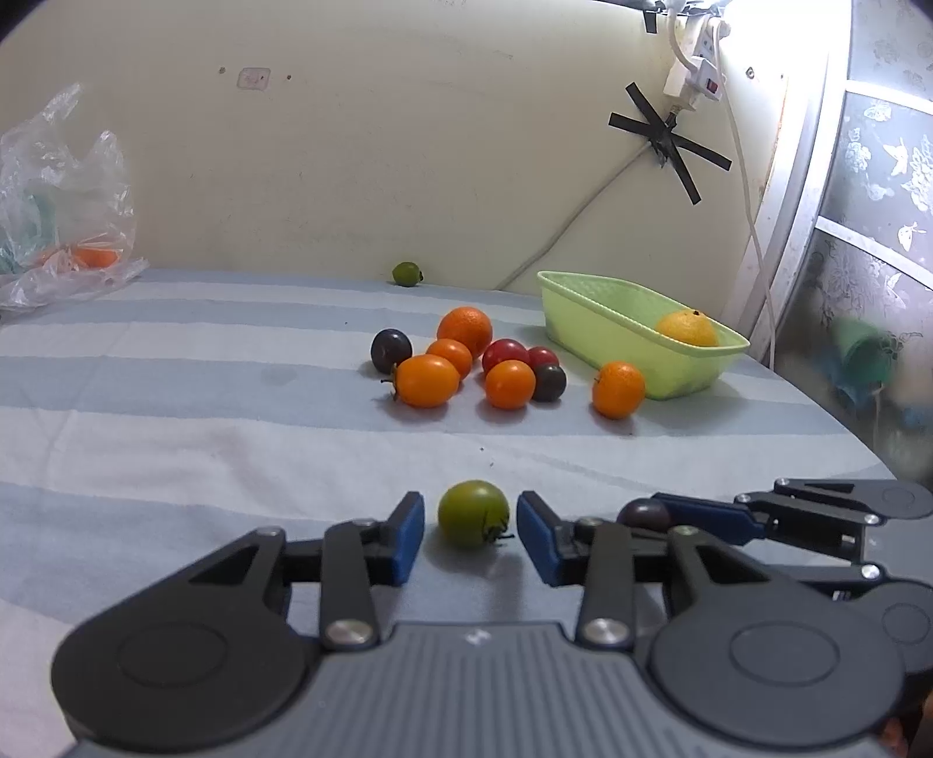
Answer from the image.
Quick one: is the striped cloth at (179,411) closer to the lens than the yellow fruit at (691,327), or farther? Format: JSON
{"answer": "closer"}
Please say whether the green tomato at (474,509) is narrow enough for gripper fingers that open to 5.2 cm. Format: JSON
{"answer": true}
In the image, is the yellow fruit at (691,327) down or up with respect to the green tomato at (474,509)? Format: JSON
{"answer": "up"}
